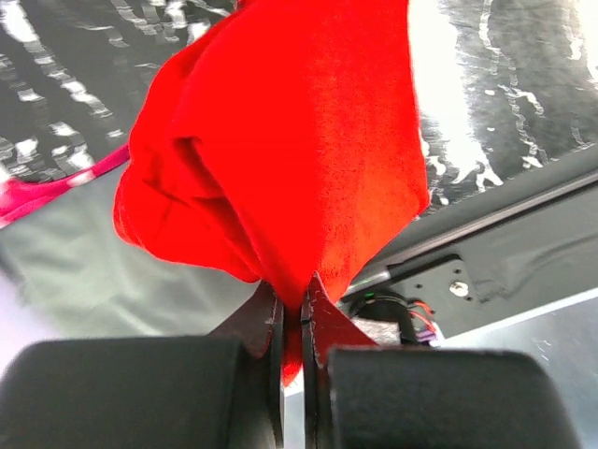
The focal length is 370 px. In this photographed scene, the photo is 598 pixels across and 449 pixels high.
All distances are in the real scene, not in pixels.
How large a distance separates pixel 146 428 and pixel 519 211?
14.91 inches

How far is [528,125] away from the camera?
29.8cm

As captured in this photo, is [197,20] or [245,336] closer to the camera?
[245,336]

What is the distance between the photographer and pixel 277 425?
6.6cm

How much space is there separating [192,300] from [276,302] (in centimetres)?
22.2

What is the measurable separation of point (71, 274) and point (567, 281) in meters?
0.473

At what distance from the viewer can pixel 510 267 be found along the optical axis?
0.364 m

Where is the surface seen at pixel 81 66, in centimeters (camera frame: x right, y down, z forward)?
(-17.4, -12.8, 28.7)

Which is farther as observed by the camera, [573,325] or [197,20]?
[573,325]

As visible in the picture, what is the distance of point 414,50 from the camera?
0.902 feet

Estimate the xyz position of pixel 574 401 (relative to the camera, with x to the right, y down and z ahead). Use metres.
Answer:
(0.354, 0.224, 0.466)

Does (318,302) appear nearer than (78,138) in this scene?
Yes

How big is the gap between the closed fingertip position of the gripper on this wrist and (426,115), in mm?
213

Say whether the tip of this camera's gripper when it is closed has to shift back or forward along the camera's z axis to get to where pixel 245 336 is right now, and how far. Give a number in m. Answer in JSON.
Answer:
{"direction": "back", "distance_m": 0.071}

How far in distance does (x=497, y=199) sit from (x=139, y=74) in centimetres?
32.7

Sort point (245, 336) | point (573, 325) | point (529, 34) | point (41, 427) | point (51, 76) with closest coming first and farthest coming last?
point (41, 427), point (245, 336), point (529, 34), point (51, 76), point (573, 325)

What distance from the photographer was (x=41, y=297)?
12.17 inches

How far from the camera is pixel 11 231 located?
0.291 m

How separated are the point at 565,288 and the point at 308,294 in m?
0.382

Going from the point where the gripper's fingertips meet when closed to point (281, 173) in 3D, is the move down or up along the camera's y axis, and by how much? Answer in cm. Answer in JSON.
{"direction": "up", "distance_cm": 3.9}

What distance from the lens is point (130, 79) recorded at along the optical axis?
290mm

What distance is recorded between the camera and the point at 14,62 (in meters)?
0.286

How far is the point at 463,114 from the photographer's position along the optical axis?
0.296 metres

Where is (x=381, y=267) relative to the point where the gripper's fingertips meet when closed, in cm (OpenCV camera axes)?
(8.6, 2.2, 22.7)

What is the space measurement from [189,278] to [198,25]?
0.195m

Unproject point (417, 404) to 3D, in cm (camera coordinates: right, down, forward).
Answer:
(1.0, 1.5, 3.0)

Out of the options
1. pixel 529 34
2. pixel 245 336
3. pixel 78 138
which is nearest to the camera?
pixel 245 336
